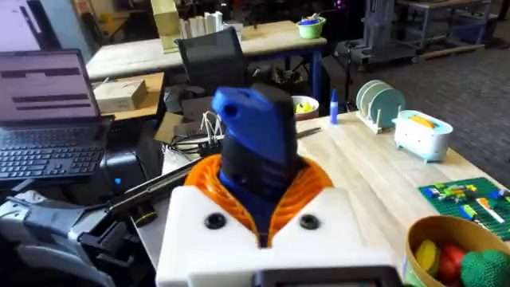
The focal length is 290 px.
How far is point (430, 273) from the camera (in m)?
0.419
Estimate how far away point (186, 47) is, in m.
1.695
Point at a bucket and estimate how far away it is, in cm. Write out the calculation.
Location: (311, 30)
Edge pixels: (299, 31), (322, 27)
Size in pixels = √((322 − 299)² + (31 − 27)²) = 23 px
Physical size ≈ 15.9 cm
Distance = focal length × physical size ÷ size in pixels = 290 × 15.9 ÷ 23 = 200.5 cm
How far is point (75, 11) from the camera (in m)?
2.979
